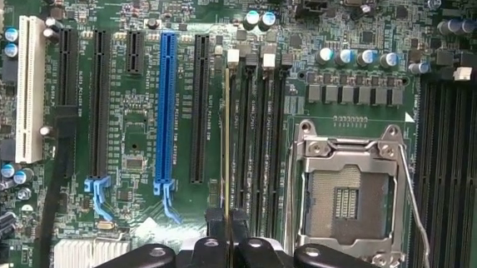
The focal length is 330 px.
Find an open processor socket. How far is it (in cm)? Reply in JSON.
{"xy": [347, 203], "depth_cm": 20.8}
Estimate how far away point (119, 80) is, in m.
0.204
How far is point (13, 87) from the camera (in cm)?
20.3
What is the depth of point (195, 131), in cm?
20.0
